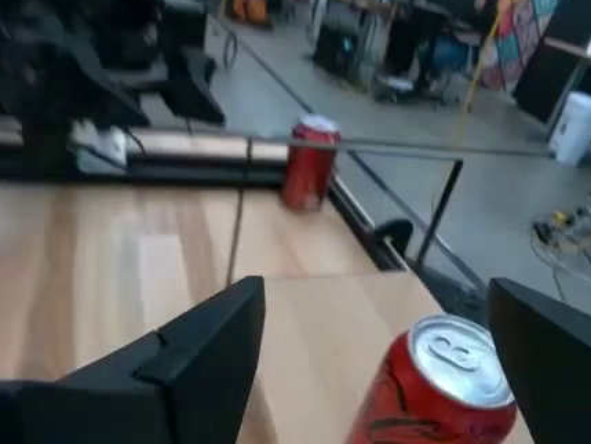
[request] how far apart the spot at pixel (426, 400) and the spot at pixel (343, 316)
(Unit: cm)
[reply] 20.7cm
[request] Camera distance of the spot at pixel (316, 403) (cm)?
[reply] 30.8cm
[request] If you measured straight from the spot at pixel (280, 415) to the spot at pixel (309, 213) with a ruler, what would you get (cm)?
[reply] 35.8cm
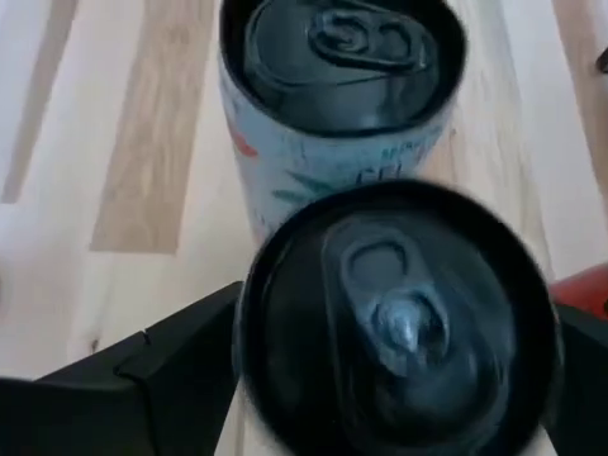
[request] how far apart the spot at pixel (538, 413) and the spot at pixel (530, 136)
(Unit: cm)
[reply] 24.9cm
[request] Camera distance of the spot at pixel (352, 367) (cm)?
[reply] 7.2cm
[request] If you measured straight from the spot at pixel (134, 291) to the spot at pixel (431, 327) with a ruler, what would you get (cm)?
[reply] 19.0cm
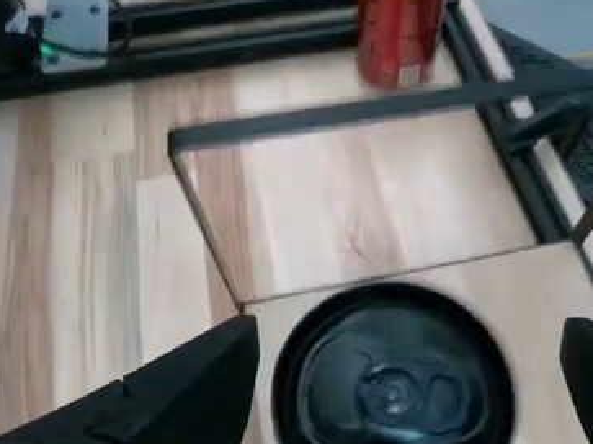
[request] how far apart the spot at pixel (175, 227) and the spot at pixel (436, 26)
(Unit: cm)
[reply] 24.2cm
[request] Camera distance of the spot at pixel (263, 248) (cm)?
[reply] 37.0cm
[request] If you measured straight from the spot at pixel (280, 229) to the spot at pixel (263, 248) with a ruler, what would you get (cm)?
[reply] 1.9cm
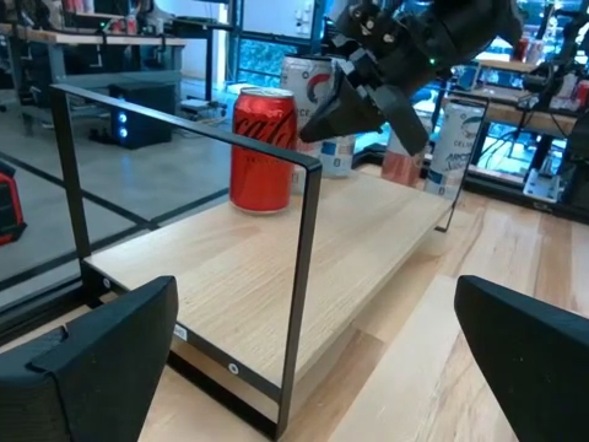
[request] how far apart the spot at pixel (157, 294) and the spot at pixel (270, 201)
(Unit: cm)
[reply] 33.5cm
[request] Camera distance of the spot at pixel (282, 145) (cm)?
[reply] 39.7cm
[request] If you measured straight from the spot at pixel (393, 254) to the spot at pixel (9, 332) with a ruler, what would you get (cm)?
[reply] 33.3cm
